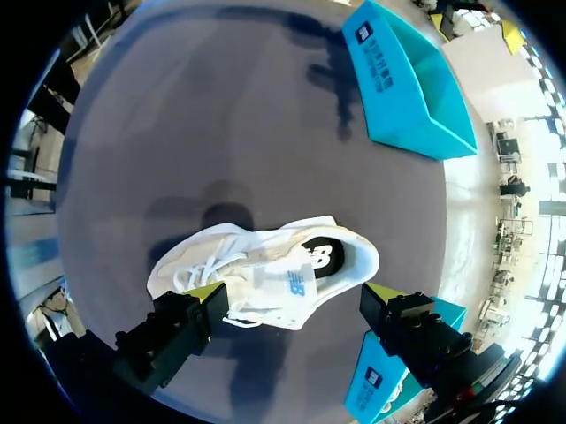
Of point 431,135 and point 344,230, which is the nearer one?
point 344,230

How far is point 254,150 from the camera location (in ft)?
0.817

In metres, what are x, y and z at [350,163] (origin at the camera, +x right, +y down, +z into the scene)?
(0.095, -0.092, 0.301)

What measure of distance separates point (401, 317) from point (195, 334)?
9.4cm

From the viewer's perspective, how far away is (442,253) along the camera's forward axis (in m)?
0.432

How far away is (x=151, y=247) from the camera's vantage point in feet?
0.673

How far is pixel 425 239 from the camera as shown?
389mm

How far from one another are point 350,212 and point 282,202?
4.67 inches

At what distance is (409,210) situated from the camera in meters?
0.358

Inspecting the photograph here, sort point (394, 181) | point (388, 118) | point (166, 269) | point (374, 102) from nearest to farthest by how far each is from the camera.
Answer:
point (166, 269) → point (388, 118) → point (374, 102) → point (394, 181)

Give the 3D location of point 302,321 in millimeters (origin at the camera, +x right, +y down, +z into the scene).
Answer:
(6, 102, 163)

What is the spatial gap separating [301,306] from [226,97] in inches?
11.80

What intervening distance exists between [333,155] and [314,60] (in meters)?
0.212

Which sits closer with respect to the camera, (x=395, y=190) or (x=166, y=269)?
(x=166, y=269)

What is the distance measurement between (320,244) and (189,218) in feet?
0.598

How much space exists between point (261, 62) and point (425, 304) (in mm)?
380

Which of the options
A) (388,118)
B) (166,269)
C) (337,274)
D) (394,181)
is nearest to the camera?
(166,269)

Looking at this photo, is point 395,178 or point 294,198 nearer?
point 294,198

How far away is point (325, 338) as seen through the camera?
1.000 ft

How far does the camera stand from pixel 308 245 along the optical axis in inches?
9.52

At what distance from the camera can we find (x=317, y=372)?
0.306 meters

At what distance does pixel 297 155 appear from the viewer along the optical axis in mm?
270

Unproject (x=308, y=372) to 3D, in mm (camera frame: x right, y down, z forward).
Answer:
(27, 335, 298)
